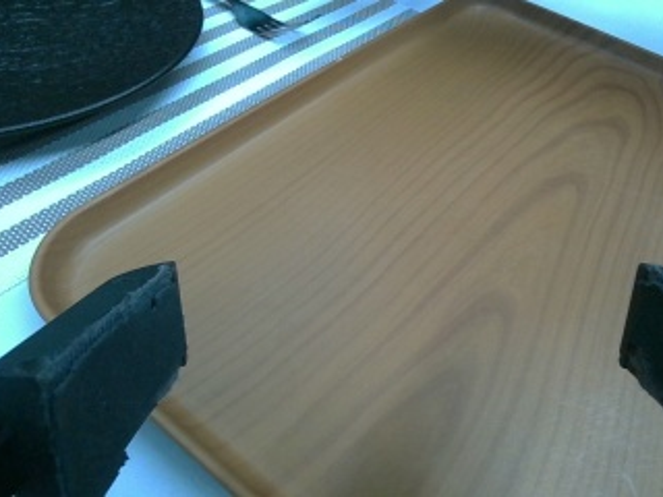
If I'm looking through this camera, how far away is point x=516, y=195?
Roughly 21.4 cm.
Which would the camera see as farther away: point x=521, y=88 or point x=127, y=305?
Point x=521, y=88 is the more distant one.
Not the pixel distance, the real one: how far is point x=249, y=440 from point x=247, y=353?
Straight line: 2.8 cm.
